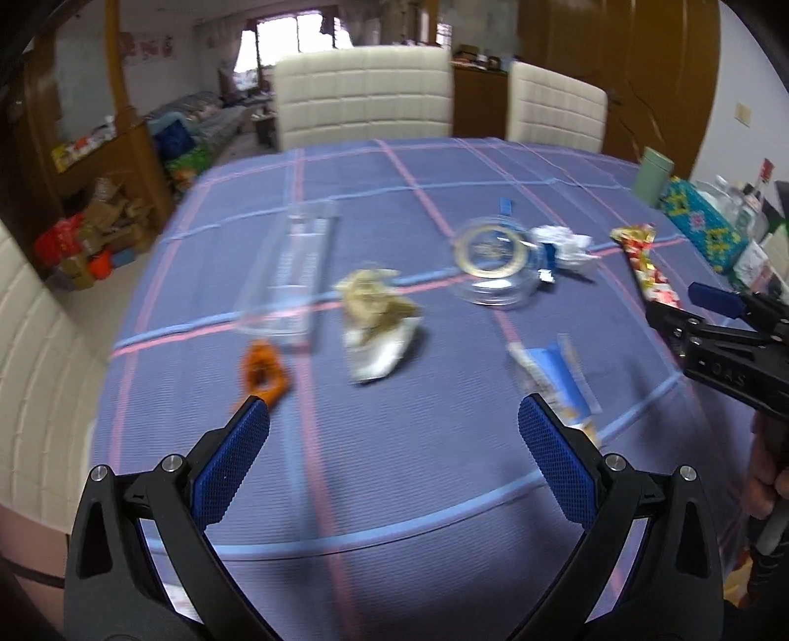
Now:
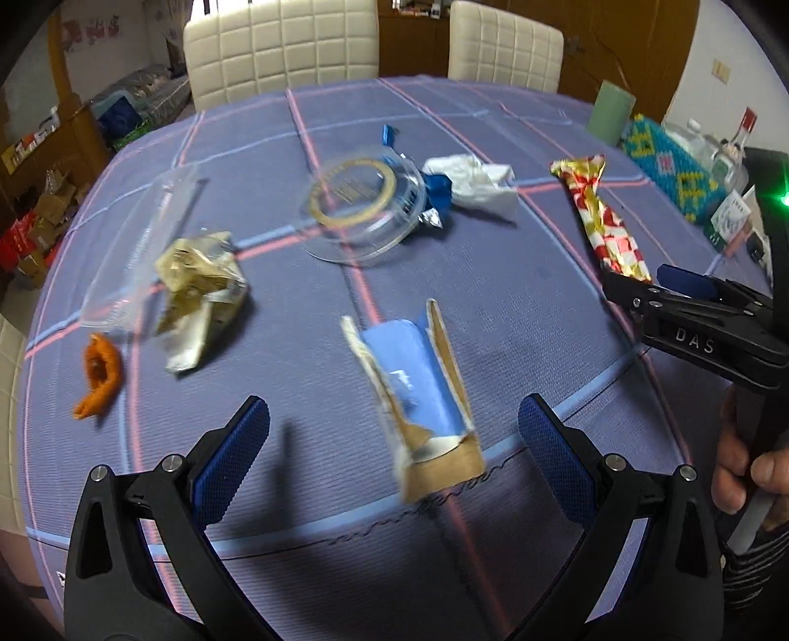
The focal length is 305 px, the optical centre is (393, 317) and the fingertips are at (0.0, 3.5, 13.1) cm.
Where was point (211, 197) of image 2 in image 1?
[350, 235]
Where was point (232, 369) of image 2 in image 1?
[416, 380]
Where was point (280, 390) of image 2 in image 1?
[461, 396]
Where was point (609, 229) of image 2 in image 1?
[657, 285]
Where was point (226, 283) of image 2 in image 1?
[412, 312]
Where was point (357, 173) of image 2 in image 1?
[491, 236]
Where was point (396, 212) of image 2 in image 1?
[526, 271]
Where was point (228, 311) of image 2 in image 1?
[410, 334]
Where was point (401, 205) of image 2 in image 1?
[530, 266]
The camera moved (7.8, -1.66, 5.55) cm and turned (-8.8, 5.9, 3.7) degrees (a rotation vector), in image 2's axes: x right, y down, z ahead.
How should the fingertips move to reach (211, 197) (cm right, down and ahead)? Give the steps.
Match in image 1: (350, 235)
Lens distortion: too large to triangulate
Depth ≈ 21.2 cm
Right of the camera ≈ -15.6 cm
Down from the camera ≈ -10.2 cm
Offset = (right, down, depth) − fingertips = (-15.6, -10.2, 21.2) − (0.0, 3.5, 13.1) = (-15.6, -13.7, 8.1) cm
Would the fingertips close on that exact spot? no
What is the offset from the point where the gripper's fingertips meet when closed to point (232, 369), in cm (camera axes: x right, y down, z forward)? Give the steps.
Match in image 1: (416, 380)
Lens distortion: too large to triangulate
Depth ≈ 13.8 cm
Right of the camera ≈ -8.2 cm
Down from the camera ≈ 2.6 cm
Offset = (right, down, depth) − fingertips = (-8.2, 2.6, 13.8) − (0.0, 3.5, 13.1) = (-8.2, -0.9, 0.7) cm
Would the fingertips close on that exact spot? no
